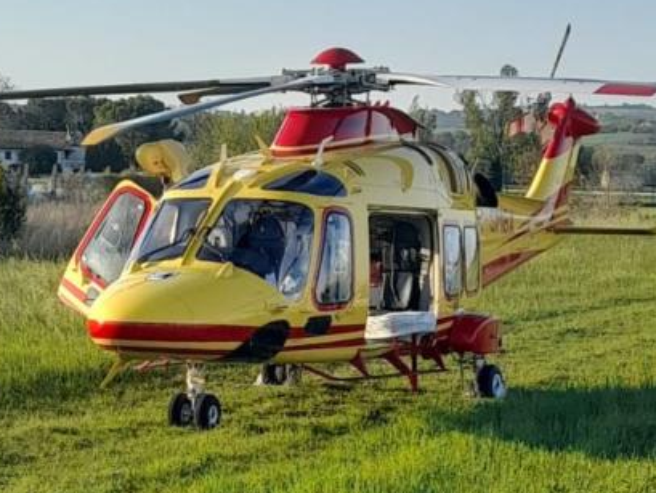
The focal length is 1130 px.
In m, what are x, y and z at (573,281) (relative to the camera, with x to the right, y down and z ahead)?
(4.71, 0.68, 22.21)

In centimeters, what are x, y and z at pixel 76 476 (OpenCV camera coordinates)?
(-183, 167, 811)

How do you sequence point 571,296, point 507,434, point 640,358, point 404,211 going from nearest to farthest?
point 507,434 < point 404,211 < point 640,358 < point 571,296

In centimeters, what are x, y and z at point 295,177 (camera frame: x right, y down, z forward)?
(-28, -59, 969)

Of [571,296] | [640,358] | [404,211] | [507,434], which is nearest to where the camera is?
[507,434]

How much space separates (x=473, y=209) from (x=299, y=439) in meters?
3.83

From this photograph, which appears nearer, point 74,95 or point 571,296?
point 74,95

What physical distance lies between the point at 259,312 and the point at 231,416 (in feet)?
5.95

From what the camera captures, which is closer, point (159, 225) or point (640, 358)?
point (159, 225)

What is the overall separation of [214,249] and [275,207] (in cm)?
68

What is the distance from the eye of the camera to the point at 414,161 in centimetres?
1106

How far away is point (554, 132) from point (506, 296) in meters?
5.10

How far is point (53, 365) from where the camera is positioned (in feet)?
38.2

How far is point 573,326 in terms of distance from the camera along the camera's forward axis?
1669 centimetres

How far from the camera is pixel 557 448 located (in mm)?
8656

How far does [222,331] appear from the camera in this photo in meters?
8.54

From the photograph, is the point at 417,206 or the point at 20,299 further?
the point at 20,299

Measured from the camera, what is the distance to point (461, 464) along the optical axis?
318 inches

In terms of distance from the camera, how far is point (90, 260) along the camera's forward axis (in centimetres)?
1102

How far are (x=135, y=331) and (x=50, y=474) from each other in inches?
48.7

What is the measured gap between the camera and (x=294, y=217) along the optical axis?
9483 millimetres

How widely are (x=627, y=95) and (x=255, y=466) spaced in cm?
443

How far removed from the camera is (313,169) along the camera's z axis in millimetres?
9920
